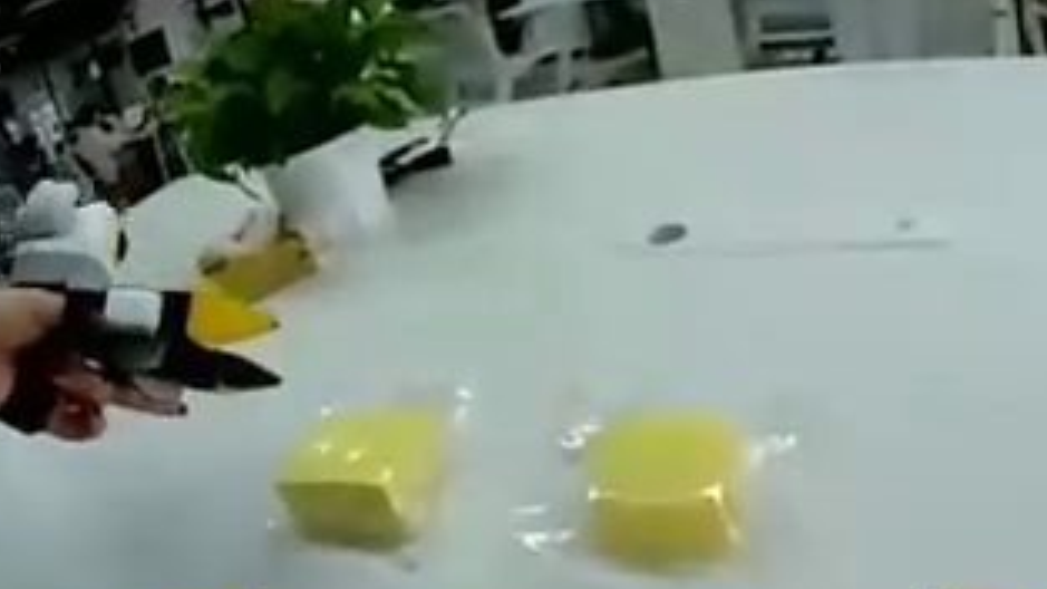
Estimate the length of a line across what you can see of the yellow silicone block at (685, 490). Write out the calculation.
Actual size ≈ 7.2 cm
Endpoints: (590, 490), (740, 490)
Size in the image = 740 - 590 = 150 px
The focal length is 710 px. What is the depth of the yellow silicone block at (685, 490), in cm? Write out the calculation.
Depth = focal length · actual size / size in the image = 710 · 7.2 / 150 = 34.1 cm
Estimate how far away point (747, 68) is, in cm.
321.2
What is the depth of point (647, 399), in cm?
43.8
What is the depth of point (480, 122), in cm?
123.6
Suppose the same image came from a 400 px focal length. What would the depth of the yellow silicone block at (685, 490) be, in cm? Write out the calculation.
Depth = focal length · actual size / size in the image = 400 · 7.2 / 150 = 19.2 cm
